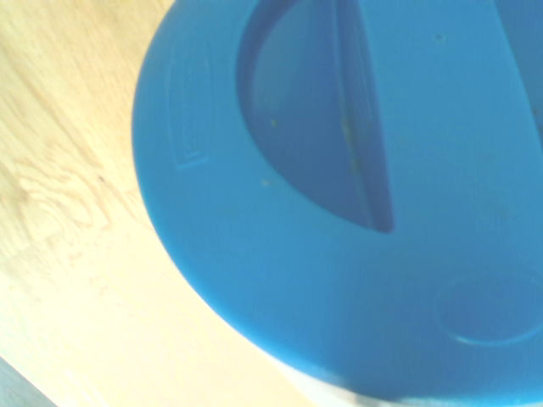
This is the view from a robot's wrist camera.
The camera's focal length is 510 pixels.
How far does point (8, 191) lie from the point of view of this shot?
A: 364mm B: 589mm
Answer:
A
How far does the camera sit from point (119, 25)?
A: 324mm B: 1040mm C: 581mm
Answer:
A
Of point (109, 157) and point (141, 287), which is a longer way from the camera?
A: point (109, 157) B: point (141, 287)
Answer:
B
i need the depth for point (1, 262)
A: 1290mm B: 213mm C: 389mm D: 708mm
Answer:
C
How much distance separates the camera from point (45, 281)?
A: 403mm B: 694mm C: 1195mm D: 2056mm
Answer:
A
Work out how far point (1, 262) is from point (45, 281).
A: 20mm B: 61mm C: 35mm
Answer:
C
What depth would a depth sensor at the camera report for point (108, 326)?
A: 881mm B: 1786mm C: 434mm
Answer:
C
